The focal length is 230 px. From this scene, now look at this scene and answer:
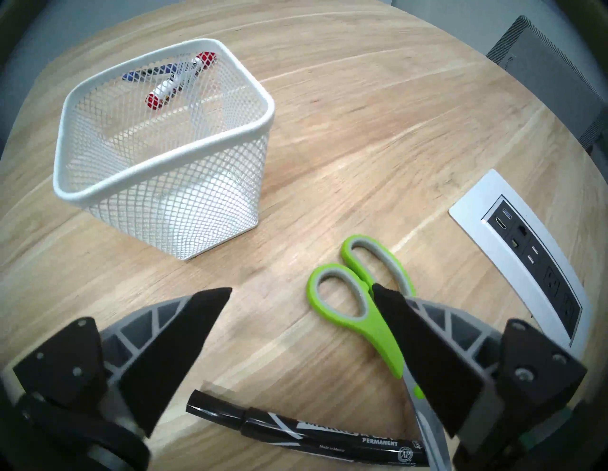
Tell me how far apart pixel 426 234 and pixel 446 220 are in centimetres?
3.1

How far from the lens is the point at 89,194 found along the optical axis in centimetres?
6.8

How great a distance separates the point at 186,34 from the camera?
0.35m

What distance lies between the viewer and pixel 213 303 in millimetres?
97

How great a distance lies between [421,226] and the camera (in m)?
0.21

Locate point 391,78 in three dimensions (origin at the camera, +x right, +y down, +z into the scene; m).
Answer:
(0.138, -0.229, 0.324)

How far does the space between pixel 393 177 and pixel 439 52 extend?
42.4 cm

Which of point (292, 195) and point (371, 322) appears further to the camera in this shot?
point (292, 195)

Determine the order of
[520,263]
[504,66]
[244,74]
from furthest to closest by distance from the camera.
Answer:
[504,66]
[520,263]
[244,74]

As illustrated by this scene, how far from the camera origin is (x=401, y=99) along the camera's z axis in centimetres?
29.9

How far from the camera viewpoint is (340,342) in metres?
0.16

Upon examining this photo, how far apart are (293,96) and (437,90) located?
239 mm

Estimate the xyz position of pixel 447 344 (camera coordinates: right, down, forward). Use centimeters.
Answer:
(4.4, 3.4, 6.2)

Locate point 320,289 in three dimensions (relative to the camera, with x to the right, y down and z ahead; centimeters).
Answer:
(1.5, 4.6, 17.3)

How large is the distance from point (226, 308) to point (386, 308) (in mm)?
113

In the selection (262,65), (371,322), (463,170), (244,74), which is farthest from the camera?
(262,65)

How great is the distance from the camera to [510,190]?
24.6cm

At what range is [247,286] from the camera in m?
0.17

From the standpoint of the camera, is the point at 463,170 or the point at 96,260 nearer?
the point at 96,260

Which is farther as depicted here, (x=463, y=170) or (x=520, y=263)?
(x=463, y=170)

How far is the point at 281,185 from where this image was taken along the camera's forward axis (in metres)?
0.21

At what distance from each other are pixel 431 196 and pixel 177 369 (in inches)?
9.73

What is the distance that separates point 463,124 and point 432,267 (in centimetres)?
23.7
